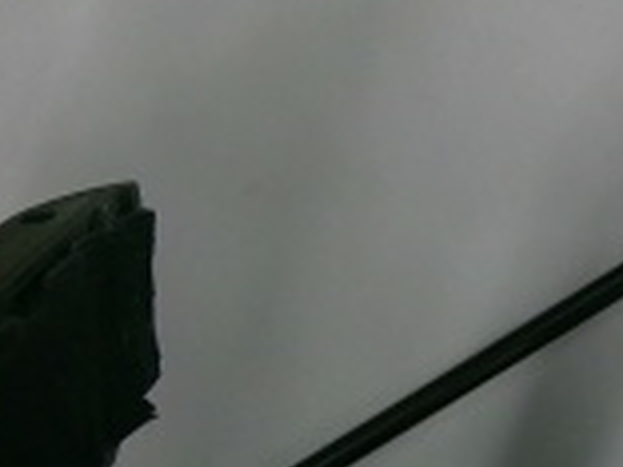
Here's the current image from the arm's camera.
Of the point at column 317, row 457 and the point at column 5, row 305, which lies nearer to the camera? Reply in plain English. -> In the comparison between the point at column 317, row 457 and the point at column 5, row 305, the closer to the camera is the point at column 5, row 305.
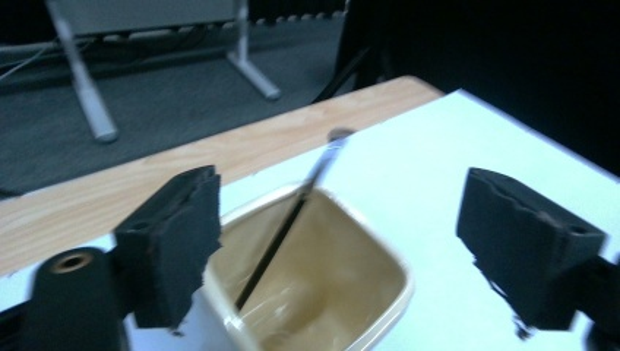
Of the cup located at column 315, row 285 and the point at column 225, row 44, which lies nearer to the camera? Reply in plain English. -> In the comparison between the cup located at column 315, row 285 and the point at column 225, row 44, the closer to the camera is the cup located at column 315, row 285.
